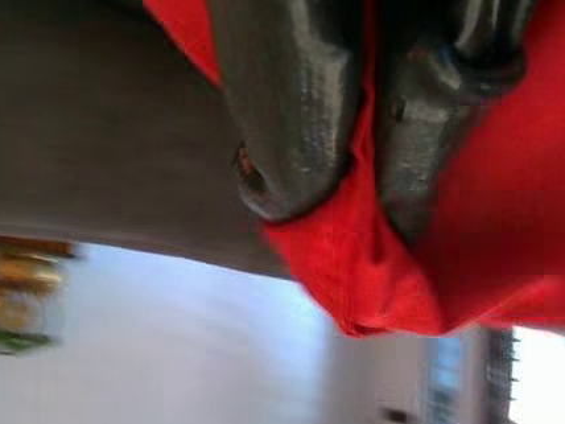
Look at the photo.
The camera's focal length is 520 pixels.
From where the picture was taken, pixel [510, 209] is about 9 centimetres away.
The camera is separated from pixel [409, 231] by 7 centimetres.
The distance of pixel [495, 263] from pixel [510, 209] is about 1 centimetre.
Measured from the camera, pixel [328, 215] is 7 centimetres away.
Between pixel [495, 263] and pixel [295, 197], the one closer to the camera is pixel [295, 197].
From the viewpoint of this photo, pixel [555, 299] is 9 centimetres away.
